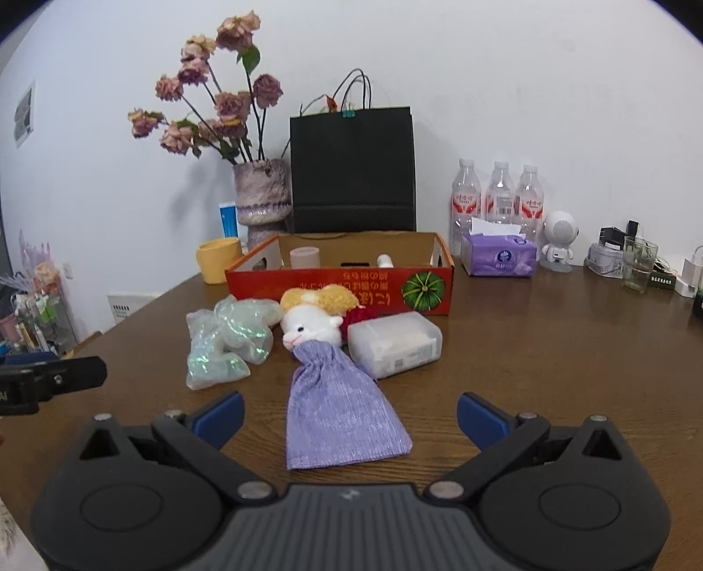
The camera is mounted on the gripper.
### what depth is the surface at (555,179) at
~60.2 cm

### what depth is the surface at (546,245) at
~64.2 cm

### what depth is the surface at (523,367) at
~32.9 cm

